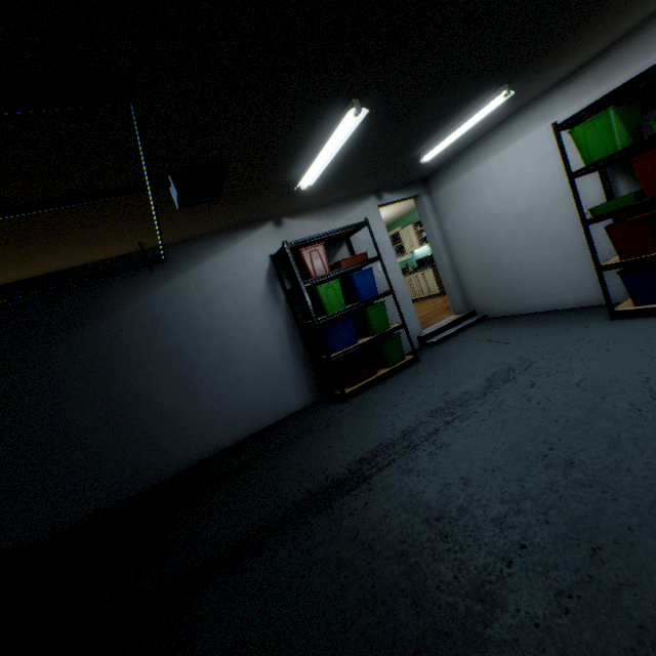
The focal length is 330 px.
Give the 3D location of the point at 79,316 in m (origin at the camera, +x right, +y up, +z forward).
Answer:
(-2.59, 0.12, 3.41)

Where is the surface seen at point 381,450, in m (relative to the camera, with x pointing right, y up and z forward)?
(0.41, -0.93, 2.49)

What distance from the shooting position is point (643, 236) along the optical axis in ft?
9.47

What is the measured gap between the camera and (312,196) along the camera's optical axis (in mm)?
4074

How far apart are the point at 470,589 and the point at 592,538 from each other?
51 centimetres

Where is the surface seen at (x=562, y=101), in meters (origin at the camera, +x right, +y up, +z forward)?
(2.50, 2.41, 3.50)

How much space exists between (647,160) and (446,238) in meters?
2.85

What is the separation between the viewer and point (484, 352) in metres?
3.78

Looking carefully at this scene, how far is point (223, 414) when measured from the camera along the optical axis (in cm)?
391

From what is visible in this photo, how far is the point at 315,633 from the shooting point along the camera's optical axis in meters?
1.30

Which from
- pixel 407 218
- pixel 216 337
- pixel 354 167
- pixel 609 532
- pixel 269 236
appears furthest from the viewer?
pixel 407 218

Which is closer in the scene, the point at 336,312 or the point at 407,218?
the point at 336,312

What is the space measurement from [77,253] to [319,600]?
3.47 m

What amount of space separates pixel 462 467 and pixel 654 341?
6.47 feet

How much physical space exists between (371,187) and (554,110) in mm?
2175

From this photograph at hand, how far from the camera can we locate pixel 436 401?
117 inches

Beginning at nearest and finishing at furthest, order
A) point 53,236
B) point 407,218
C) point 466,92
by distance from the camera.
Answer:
point 53,236 < point 466,92 < point 407,218

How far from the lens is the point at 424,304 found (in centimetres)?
847

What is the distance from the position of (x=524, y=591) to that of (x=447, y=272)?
16.1ft

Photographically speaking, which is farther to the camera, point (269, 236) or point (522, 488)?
point (269, 236)

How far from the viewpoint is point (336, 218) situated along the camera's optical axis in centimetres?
471

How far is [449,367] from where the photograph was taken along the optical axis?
12.2ft

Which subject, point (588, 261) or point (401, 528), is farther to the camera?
point (588, 261)
